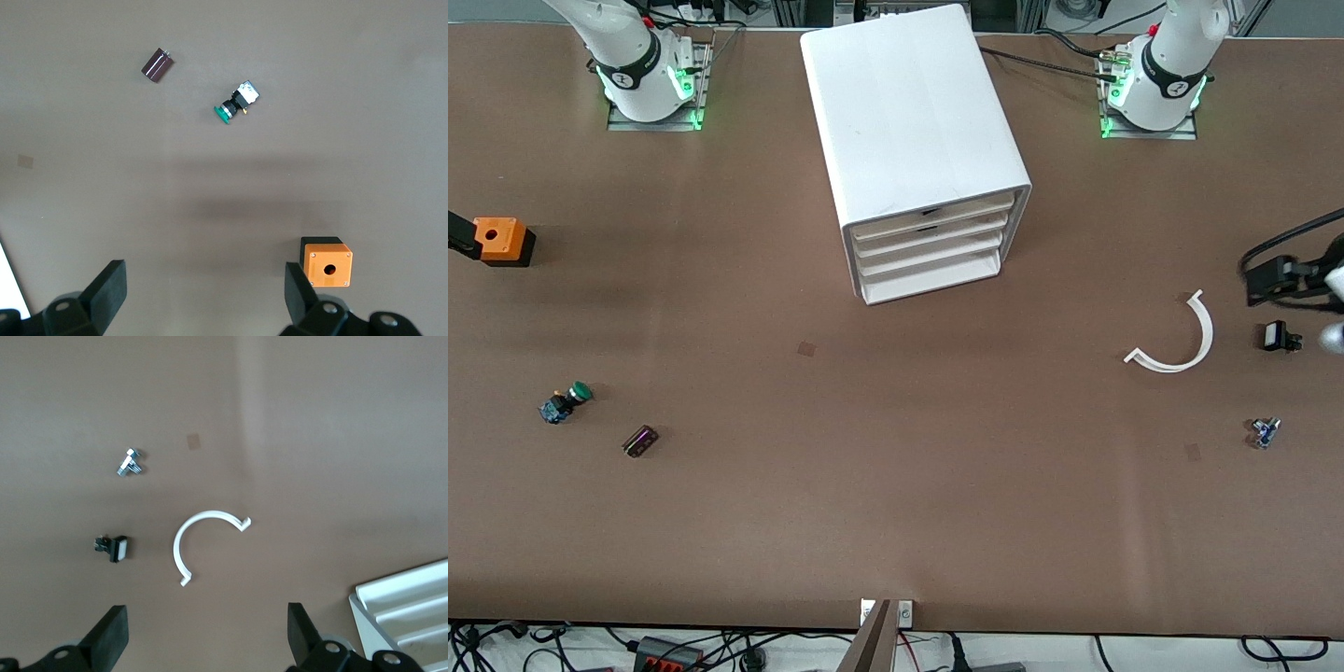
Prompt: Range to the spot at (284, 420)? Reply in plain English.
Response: The spot at (284, 420) sits about 52.5 centimeters away.

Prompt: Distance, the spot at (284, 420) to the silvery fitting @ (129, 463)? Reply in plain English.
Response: The distance is about 31.2 centimeters.

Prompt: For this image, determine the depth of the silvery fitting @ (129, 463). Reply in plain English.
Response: Estimated at 53.0 centimeters.

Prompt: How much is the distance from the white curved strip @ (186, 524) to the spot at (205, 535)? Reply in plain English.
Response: Roughly 4.5 centimeters.

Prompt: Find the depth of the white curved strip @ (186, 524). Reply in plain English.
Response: Around 55.8 centimeters.

